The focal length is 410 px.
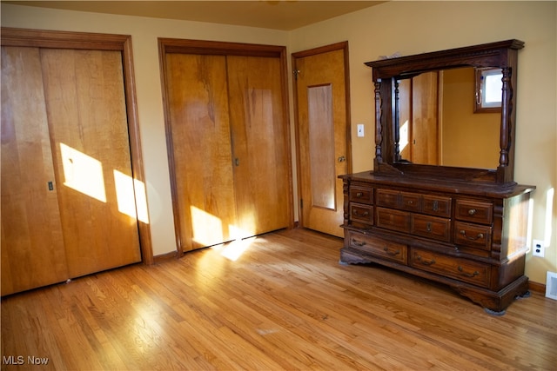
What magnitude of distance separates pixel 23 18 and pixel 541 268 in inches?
169

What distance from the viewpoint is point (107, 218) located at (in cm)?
382

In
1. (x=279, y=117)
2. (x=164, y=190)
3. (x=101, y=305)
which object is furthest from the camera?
(x=279, y=117)

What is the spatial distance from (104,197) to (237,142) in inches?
57.8

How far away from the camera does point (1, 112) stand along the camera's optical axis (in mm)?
3229

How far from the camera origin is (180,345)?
2594mm

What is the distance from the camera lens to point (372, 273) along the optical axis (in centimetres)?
353

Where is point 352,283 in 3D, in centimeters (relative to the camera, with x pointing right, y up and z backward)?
(60, -80, -336)

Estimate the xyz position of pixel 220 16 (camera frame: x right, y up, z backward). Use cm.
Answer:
(-54, 158, -387)

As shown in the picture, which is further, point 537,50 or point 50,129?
point 50,129

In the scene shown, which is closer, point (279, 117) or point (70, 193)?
point (70, 193)

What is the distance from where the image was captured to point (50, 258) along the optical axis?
11.7 feet

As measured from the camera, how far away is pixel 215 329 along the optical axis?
2.76 meters

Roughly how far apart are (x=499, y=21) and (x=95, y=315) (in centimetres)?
359

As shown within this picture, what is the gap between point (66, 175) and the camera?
11.8 ft

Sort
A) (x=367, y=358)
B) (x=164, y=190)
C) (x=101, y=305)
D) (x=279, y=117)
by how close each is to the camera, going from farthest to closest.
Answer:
(x=279, y=117) > (x=164, y=190) > (x=101, y=305) > (x=367, y=358)

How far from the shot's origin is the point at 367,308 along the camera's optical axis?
9.68ft

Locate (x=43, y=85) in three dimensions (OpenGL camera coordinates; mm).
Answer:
(-1928, 820, -3395)

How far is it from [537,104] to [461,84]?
54 cm

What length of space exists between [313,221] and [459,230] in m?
2.10

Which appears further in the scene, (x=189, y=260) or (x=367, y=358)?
(x=189, y=260)

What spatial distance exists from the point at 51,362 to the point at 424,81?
330 cm

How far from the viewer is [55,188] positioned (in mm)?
3523
